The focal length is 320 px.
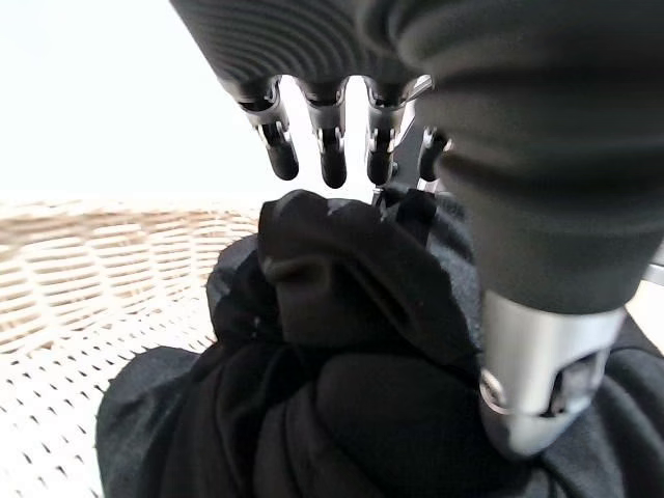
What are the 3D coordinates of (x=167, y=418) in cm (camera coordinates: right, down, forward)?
(-5.5, 4.9, 10.5)

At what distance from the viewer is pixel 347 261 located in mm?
103

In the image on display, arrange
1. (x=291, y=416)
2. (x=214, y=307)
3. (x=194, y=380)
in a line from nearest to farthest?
(x=291, y=416)
(x=194, y=380)
(x=214, y=307)

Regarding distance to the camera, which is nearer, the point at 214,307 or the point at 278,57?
the point at 278,57

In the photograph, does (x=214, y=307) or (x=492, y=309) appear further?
(x=214, y=307)

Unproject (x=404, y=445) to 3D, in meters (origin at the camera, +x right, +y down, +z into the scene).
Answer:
(0.016, 0.045, 0.081)

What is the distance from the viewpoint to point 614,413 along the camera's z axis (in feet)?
0.31

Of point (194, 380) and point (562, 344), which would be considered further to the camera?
point (194, 380)

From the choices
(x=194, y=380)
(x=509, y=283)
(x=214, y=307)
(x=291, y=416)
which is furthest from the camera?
(x=214, y=307)

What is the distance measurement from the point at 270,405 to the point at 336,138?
120mm

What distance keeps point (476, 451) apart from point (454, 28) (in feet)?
0.29

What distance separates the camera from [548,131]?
4.8cm

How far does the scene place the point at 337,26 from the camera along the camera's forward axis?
0.214 feet

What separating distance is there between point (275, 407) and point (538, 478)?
0.07 meters

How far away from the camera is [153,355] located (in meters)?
0.14

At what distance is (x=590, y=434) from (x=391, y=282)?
0.222 ft

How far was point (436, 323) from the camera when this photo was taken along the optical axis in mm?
96

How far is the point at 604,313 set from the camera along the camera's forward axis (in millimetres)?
61

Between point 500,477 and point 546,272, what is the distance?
0.180 ft

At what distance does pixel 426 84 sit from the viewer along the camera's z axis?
97mm

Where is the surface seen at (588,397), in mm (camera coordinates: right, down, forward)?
(54, 28, 71)

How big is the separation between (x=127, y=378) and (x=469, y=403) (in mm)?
122

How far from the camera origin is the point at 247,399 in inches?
3.82
